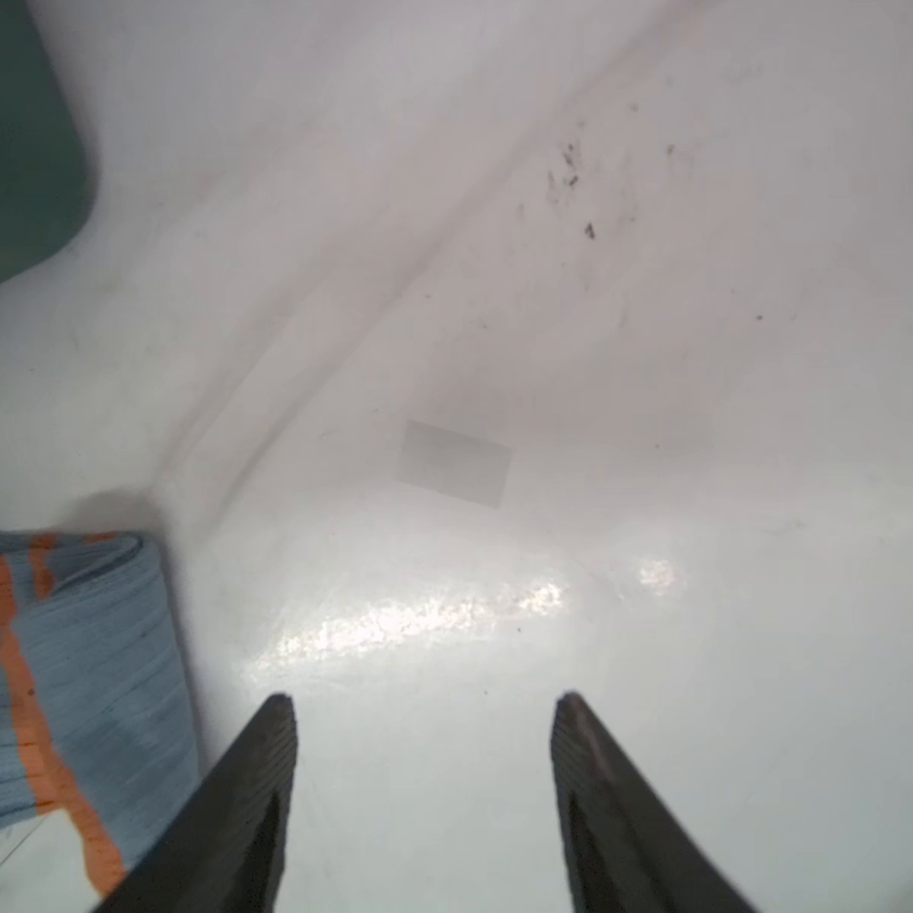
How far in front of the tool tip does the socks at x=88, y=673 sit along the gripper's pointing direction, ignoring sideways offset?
About 0.041 m

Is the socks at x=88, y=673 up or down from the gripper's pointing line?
Down

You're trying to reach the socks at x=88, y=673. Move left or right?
Left

